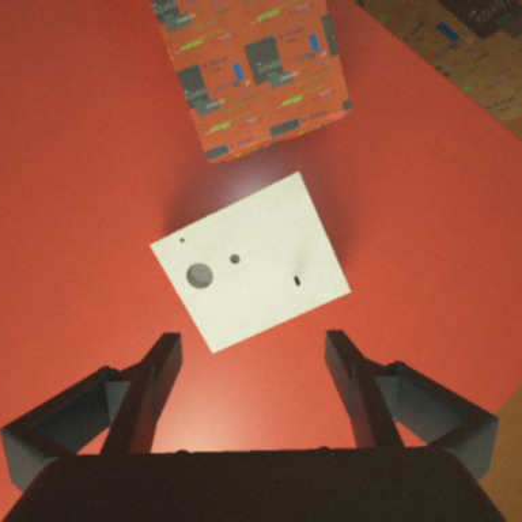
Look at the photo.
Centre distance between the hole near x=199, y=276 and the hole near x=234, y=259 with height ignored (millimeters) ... 37 mm
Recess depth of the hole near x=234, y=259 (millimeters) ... 13 mm
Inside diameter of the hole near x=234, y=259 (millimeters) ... 10 mm
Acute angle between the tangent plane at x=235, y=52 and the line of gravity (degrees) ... 90°
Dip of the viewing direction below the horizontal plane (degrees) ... 76°
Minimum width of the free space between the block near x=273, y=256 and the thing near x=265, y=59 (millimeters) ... 31 mm
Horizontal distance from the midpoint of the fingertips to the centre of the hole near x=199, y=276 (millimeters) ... 53 mm
